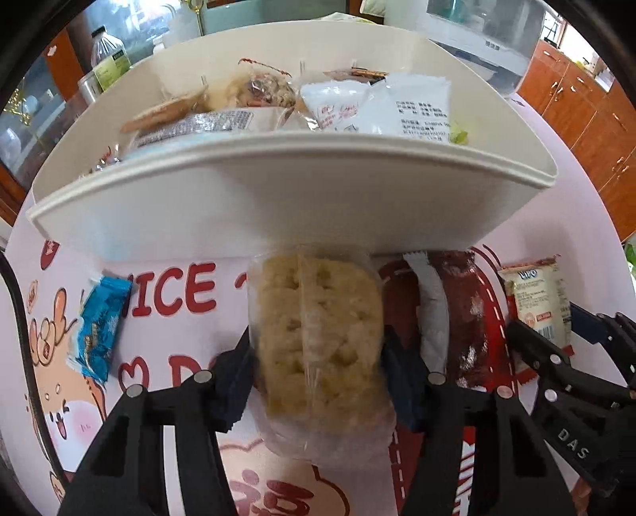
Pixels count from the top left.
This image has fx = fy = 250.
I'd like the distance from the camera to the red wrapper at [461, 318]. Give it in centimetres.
11.4
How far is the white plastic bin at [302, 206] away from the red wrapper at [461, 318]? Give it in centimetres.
10.0
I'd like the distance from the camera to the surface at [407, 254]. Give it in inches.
5.3
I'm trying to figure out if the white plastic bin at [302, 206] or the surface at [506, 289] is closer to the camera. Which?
white plastic bin at [302, 206]
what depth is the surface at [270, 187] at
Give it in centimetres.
8.0
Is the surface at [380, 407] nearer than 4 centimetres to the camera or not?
No.
